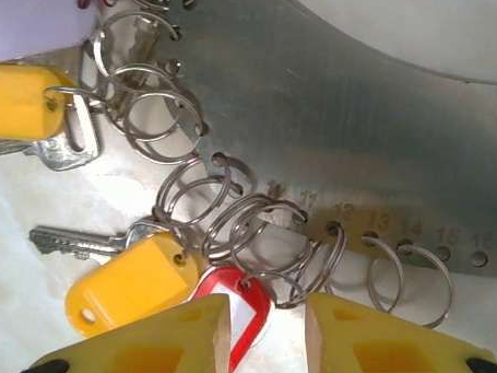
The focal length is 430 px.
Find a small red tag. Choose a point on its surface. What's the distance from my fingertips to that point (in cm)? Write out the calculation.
Where the fingertips would meet: pixel (268, 313), depth ≈ 9.3 cm
Small red tag: pixel (241, 313), depth ≈ 12.3 cm
Ahead = object depth - fingertip depth = 12.3 - 9.3 = 3.0 cm
Right of the fingertips ≈ -0.7 cm
Down from the fingertips ≈ 1.1 cm
Straight-line distance = √(ahead² + right² + down²) = √(3.0² + (-0.7)² + 1.1²) = 3.3 cm
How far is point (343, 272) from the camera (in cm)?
12.2
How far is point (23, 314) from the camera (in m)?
0.14
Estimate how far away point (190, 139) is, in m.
0.12
